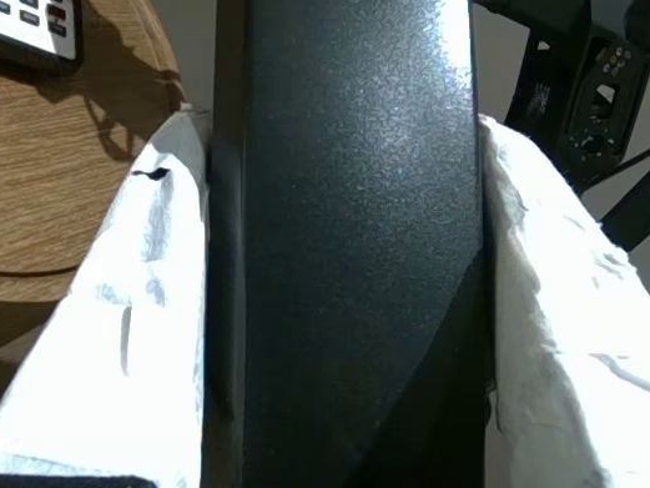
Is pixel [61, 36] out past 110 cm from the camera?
Nope
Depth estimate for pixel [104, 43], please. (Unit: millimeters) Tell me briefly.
The camera is separated from pixel [104, 43] by 591 mm.
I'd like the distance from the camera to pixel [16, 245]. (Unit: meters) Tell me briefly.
Pixel [16, 245] sits 0.456 m from the camera.
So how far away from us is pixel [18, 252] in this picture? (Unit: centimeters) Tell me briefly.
The camera is separated from pixel [18, 252] by 45.5 cm.
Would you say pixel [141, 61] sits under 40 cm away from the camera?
Nope
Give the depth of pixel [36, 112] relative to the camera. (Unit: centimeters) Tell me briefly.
Measured from the camera, pixel [36, 112] is 51.0 cm away.
